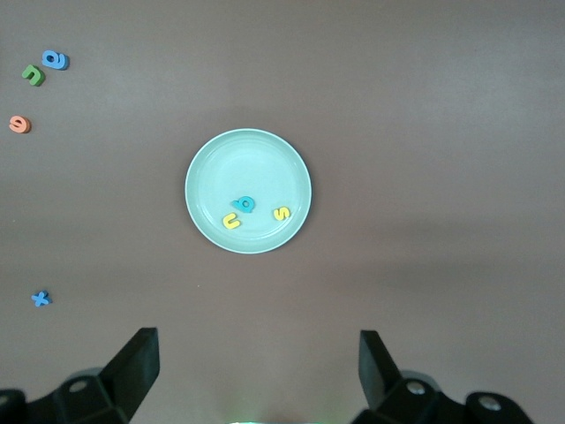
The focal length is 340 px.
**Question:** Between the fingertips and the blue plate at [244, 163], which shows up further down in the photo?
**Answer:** the fingertips

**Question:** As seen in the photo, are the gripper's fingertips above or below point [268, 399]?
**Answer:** above

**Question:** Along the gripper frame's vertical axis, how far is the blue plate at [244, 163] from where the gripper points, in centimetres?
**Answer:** up by 9.4 centimetres

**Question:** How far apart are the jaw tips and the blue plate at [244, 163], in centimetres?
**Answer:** 41.2 centimetres

